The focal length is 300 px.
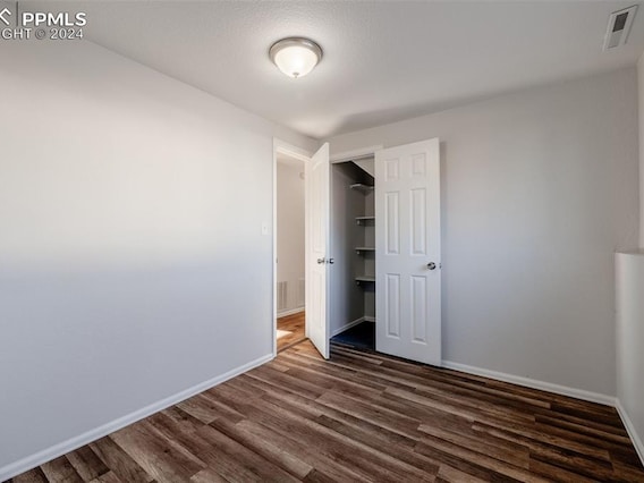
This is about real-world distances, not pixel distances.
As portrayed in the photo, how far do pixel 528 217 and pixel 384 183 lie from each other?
49.9 inches

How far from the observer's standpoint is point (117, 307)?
6.22ft

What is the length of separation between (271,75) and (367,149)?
1476 mm

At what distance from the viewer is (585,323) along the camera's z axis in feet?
7.77

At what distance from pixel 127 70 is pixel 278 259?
3.19m

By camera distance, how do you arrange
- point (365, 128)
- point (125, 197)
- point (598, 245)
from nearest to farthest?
1. point (125, 197)
2. point (598, 245)
3. point (365, 128)

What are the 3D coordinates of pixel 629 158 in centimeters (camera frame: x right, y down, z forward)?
(213, -58, 222)

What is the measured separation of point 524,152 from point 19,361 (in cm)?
365

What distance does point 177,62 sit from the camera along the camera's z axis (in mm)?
2025

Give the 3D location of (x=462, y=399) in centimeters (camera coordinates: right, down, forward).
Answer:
(104, 118, 232)

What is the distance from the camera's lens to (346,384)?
8.30ft

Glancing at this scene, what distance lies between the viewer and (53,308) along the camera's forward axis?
63.9 inches

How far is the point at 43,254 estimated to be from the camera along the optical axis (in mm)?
1581

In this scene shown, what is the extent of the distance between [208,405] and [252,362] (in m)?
0.69

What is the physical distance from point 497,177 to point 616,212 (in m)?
0.80

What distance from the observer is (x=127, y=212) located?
6.40 ft

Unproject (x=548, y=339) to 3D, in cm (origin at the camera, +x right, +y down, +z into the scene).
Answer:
(177, 77, 249)

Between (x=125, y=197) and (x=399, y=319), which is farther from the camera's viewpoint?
(x=399, y=319)

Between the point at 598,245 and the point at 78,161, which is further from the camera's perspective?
the point at 598,245

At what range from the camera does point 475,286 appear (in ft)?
9.18

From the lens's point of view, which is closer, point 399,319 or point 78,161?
point 78,161

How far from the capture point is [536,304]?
253 centimetres

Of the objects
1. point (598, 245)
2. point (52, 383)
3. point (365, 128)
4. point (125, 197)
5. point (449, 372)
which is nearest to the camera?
point (52, 383)
